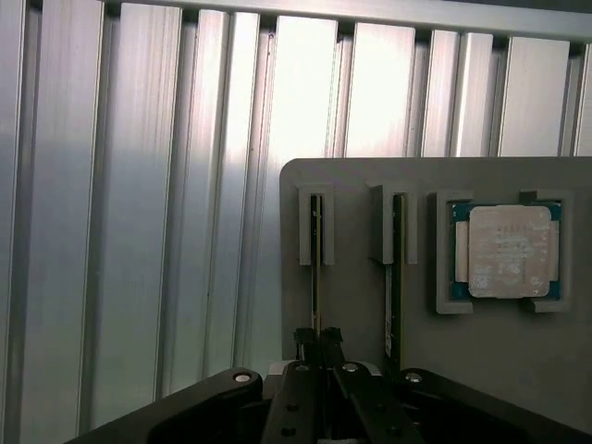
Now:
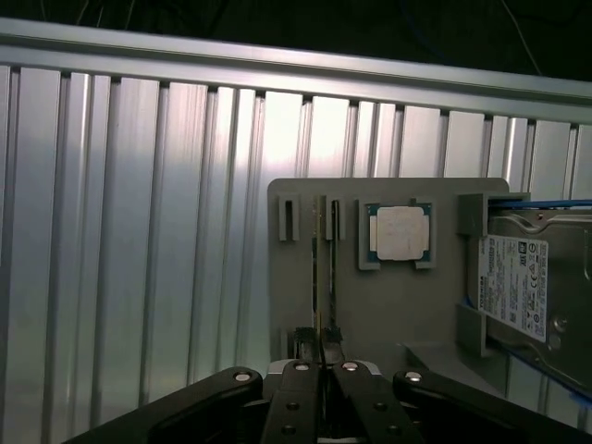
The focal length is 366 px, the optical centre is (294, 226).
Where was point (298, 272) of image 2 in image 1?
[331, 316]
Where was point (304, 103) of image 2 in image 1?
[341, 38]
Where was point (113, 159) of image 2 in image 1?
[31, 130]
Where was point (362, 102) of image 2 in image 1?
[436, 32]
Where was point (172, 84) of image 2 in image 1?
[125, 6]
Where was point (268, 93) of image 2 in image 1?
[282, 20]
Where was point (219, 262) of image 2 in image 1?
[201, 297]
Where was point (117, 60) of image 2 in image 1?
out of view
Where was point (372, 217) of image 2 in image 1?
[460, 224]
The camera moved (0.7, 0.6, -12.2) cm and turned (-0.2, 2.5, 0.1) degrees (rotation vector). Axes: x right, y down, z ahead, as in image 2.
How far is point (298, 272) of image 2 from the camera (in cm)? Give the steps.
In image 1: (331, 316)
Lens distortion: small
With the camera's turn undone = (331, 316) rotated by (0.2, -2.5, -0.1) degrees = (315, 314)
Shift in y = 314 − 272 = 42 px
Pixels from centre = 314 − 226 = 88 px
Depth = (focal length × move down − pixels from centre × move ahead) ÷ shift = (366 × 0.6 − 88 × (-12.2)) ÷ 42 = (219.6 − (-1073.6)) ÷ 42 = 1293.2 ÷ 42 = 30.8 cm
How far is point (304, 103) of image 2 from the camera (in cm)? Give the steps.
In image 1: (341, 38)
Lens distortion: small
With the camera's turn undone = (341, 38) rotated by (0.2, -2.5, -0.1) degrees = (325, 37)
Shift in y = 37 − 103 = -66 px
Pixels from centre = 37 − 226 = -189 px
Depth = (focal length × move down − pixels from centre × move ahead) ÷ shift = (366 × 0.6 − (-189) × (-12.2)) ÷ (-66) = (219.6 − 2305.8) ÷ (-66) = -2086.2 ÷ (-66) = 31.6 cm
